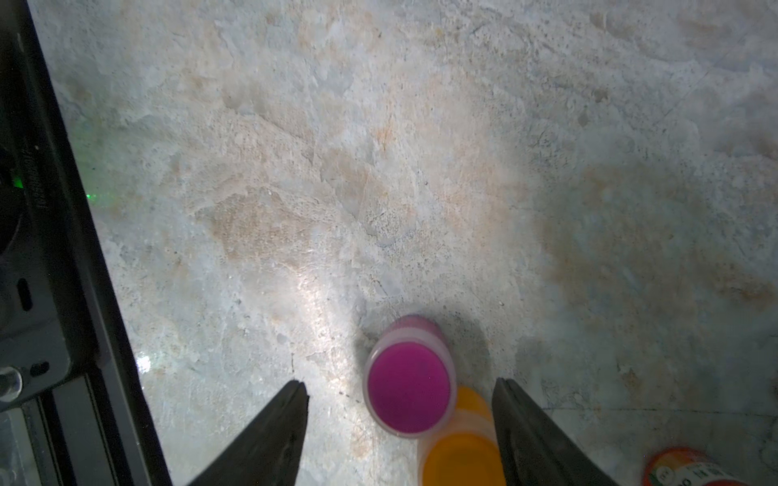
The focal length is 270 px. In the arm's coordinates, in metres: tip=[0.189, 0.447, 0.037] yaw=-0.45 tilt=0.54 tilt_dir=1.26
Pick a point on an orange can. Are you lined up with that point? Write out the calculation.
Orange can: at (460, 446)
Going straight down, the gripper lands at: (396, 393)
Error right in the picture ≈ 0.022 m
Error up in the picture ≈ -0.016 m
Picture right, in the arm's axes = (cos(yaw), sin(yaw)) = (cos(-0.45), sin(-0.45)) = (0.900, -0.435)
Picture up, in the arm's axes = (-sin(yaw), cos(yaw)) = (0.435, 0.900)
Move = error right × picture right + error up × picture up = 0.022 × (0.900, -0.435) + (-0.016) × (0.435, 0.900) = (0.013, -0.024) m
New position = tip + move = (0.189, 0.447) + (0.013, -0.024) = (0.202, 0.423) m
Distance to move = √(0.013² + (-0.024)²) = 0.027 m
Lined up (within 0.02 m)? 0.027 ≥ 0.02, so no
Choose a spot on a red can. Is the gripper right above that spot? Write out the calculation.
Red can: at (689, 466)
Going straight down, the gripper lands at: (396, 393)
Error right in the picture ≈ 0.113 m
Error up in the picture ≈ -0.030 m
Picture right, in the arm's axes = (cos(yaw), sin(yaw)) = (cos(-0.45), sin(-0.45)) = (0.900, -0.435)
Picture up, in the arm's axes = (-sin(yaw), cos(yaw)) = (0.435, 0.900)
Move = error right × picture right + error up × picture up = 0.113 × (0.900, -0.435) + (-0.030) × (0.435, 0.900) = (0.089, -0.076) m
New position = tip + move = (0.189, 0.447) + (0.089, -0.076) = (0.278, 0.371) m
Distance to move = √(0.089² + (-0.076)²) = 0.117 m
Lined up (within 0.02 m)? 0.117 ≥ 0.02, so no
